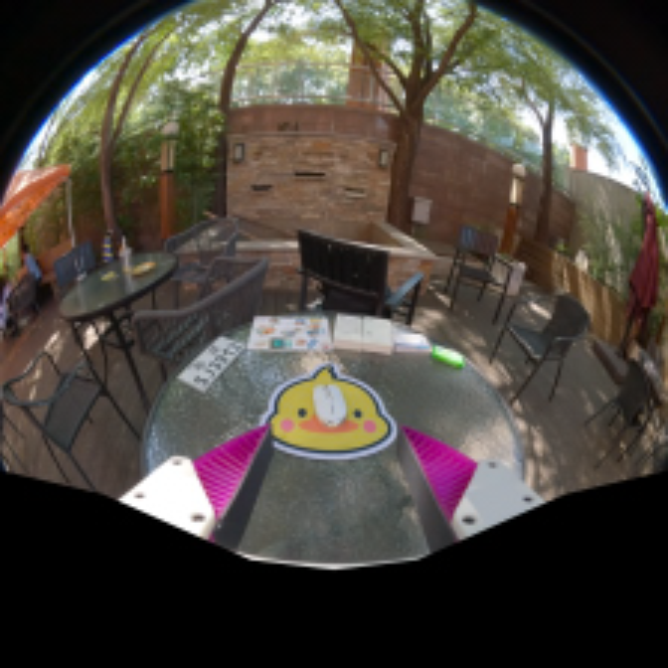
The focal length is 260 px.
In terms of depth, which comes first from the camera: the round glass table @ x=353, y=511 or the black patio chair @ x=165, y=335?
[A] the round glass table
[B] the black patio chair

[A]

